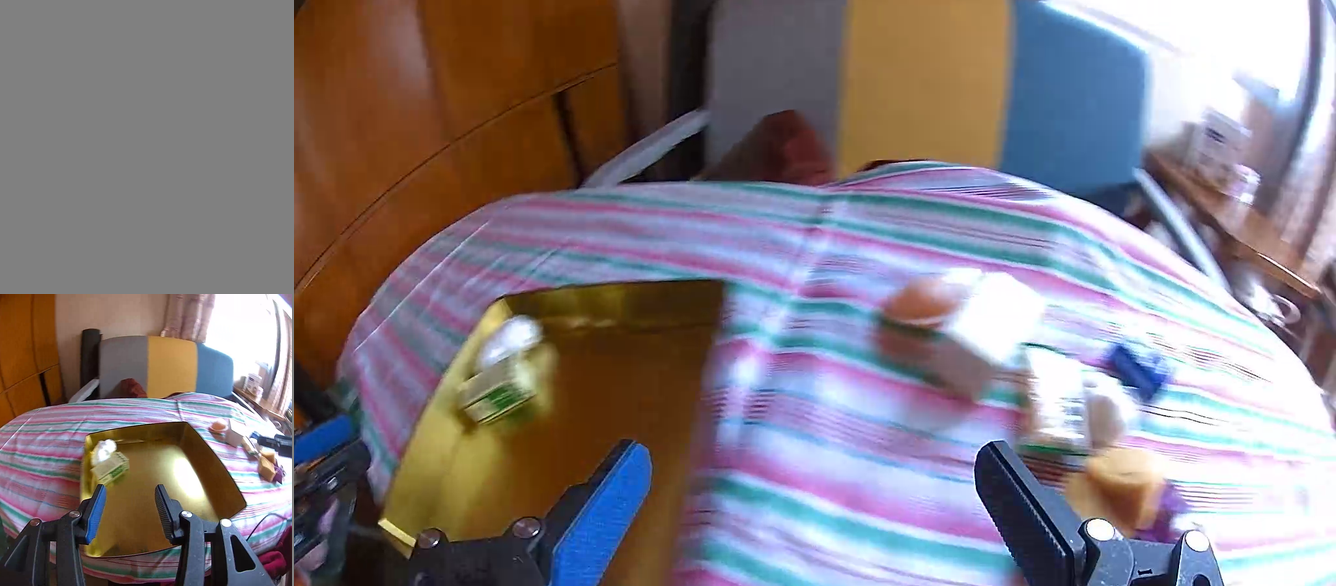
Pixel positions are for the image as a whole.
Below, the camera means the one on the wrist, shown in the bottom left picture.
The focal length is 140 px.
**depth of the gold tray at x=210, y=452
[A] 0.107 metres [B] 0.290 metres [C] 0.065 metres [D] 0.176 metres**
B

**depth of the green-and-white carton at x=113, y=471
[A] 0.259 metres [B] 0.475 metres [C] 0.869 metres [D] 1.590 metres**
A

**depth of point x=152, y=436
[A] 0.696 metres [B] 2.348 metres [C] 0.379 metres [D] 1.279 metres**
C

**depth of point x=97, y=452
[A] 0.099 metres [B] 0.199 metres [C] 0.281 metres [D] 0.140 metres**
C

**depth of point x=99, y=423
[A] 0.847 metres [B] 0.447 metres**
B

**depth of point x=131, y=356
[A] 0.903 metres [B] 1.412 metres [C] 0.577 metres**
A

**Which object, point x=162, y=442 or point x=165, y=547, has more distance to the camera?
[A] point x=165, y=547 [B] point x=162, y=442**
B

